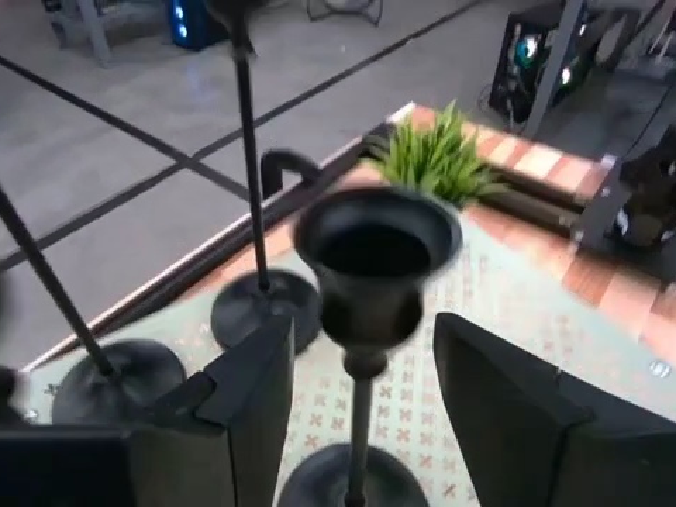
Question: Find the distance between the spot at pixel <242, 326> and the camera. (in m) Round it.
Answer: Roughly 0.28 m.

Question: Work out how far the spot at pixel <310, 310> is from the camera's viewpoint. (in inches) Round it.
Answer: Roughly 12 in.

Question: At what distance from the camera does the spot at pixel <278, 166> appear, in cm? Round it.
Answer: Roughly 65 cm.

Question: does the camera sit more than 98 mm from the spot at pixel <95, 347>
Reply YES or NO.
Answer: YES.

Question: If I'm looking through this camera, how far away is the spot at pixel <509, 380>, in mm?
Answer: Roughly 72 mm.

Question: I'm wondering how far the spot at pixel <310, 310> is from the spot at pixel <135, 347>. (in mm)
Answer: Roughly 107 mm.

